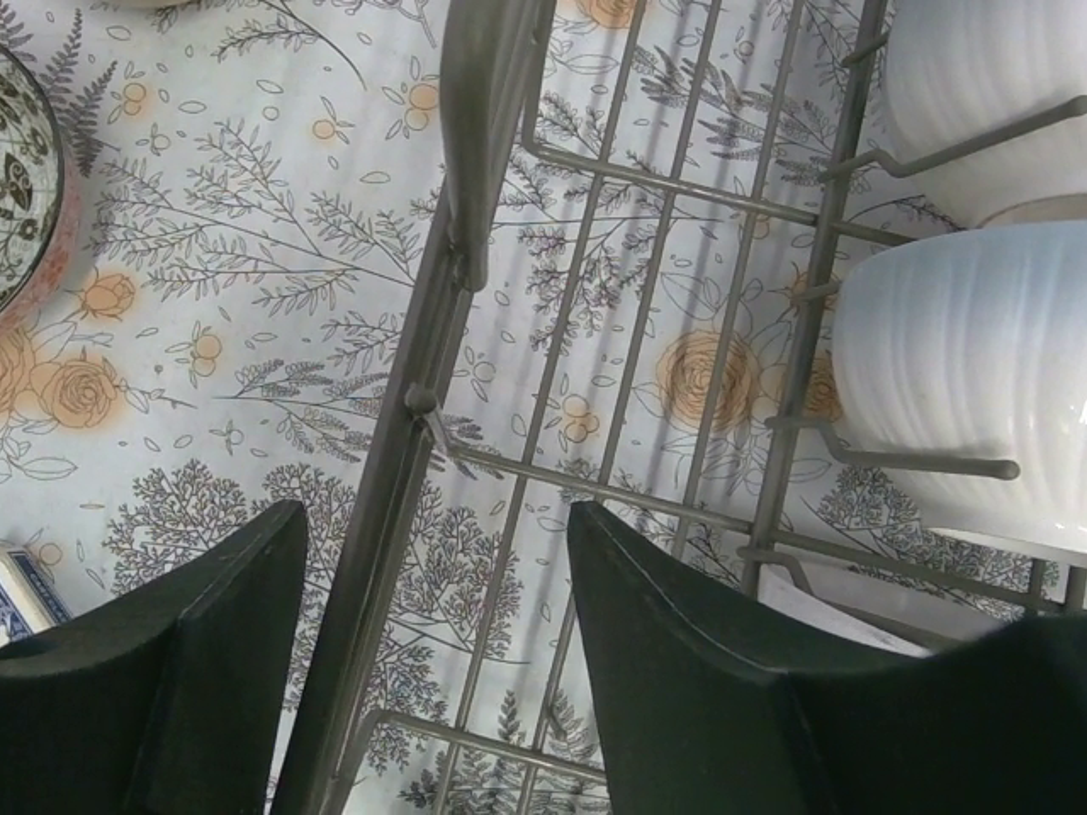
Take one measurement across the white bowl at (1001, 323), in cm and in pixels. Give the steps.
True size: about 7.3 cm
Opposite edges: (1000, 230), (1000, 547)
Size in pixels = 547 - 230 = 317 px
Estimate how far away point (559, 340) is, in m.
0.279
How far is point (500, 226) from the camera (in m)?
0.284
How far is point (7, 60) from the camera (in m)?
0.234
